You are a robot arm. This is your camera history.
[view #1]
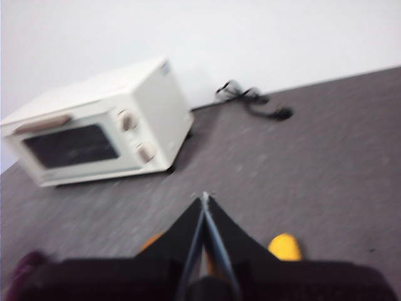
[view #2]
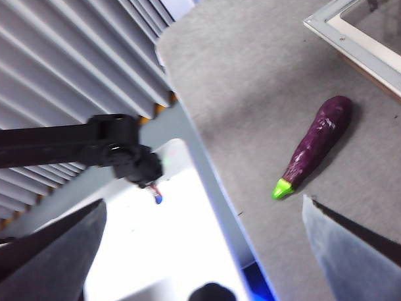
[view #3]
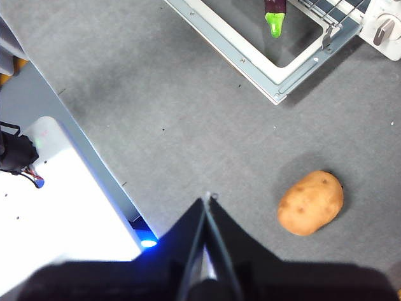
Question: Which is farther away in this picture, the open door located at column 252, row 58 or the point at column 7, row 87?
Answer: The point at column 7, row 87

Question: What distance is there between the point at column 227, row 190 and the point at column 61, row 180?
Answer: 28.1 cm

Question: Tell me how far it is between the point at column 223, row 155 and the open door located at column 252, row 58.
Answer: 15.1 cm

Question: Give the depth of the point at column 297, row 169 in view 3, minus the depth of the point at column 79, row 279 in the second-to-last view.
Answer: 30.4 cm

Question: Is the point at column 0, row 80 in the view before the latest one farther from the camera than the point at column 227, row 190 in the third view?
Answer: Yes

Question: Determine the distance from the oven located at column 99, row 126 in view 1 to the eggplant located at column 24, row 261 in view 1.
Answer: 25.8 cm

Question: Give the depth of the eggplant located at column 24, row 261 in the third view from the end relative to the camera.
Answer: 45.9 cm

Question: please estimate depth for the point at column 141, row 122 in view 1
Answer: 51.8 cm

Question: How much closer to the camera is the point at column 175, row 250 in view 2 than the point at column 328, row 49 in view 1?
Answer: 23.4 cm

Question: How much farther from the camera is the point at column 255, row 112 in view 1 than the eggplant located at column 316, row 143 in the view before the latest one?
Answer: 31.7 cm

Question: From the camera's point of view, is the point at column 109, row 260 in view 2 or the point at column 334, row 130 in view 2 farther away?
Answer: The point at column 109, row 260 in view 2

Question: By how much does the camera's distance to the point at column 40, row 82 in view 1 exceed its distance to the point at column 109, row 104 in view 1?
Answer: 39.9 cm

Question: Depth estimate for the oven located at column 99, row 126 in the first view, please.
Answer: 54.0 cm

